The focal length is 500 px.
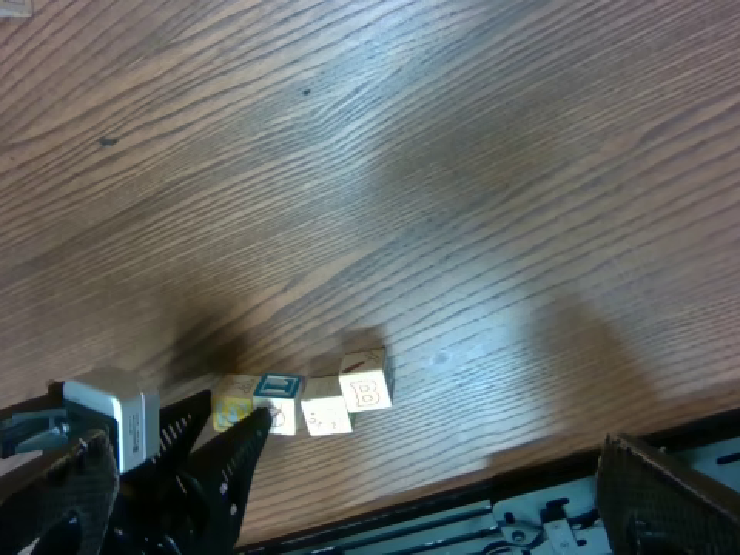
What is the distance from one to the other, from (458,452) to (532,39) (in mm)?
281

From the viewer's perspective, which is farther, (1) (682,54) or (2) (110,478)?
(1) (682,54)

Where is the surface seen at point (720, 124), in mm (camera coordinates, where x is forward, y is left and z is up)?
(281, -194, 85)

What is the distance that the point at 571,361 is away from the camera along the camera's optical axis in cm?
34.1

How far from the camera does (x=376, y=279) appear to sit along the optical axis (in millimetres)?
334

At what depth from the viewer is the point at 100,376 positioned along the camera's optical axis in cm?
24.0

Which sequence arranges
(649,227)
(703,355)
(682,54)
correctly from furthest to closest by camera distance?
(703,355), (649,227), (682,54)

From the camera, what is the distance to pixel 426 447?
1.240 ft

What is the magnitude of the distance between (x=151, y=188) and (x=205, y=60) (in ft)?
0.30

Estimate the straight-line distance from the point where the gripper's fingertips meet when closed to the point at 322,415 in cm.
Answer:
25.4

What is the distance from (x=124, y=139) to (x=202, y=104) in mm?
60

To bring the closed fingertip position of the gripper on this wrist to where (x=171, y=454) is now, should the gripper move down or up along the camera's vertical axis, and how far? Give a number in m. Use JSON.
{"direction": "down", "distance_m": 0.072}

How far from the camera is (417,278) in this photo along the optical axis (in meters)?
0.33

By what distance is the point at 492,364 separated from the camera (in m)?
0.35

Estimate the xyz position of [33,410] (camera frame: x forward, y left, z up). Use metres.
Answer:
(0.223, 0.155, -0.061)

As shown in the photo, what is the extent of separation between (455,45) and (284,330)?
0.698ft

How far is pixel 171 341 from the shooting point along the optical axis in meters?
0.37

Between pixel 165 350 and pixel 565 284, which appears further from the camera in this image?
pixel 165 350

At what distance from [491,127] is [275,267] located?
16.3cm

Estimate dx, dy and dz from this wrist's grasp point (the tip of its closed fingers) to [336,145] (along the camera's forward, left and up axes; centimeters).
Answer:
(21.0, 1.7, 11.5)

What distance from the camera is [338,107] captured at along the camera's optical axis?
297 millimetres

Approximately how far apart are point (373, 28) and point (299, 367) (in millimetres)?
228

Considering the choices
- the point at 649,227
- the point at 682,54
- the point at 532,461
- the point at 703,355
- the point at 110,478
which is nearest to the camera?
the point at 110,478

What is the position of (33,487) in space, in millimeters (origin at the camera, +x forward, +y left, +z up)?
(70, 49, -30)

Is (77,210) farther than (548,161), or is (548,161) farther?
(77,210)

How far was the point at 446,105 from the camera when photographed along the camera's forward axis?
0.29m

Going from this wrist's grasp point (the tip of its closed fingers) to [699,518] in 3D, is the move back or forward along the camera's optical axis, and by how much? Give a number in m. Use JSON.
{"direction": "back", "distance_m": 0.025}
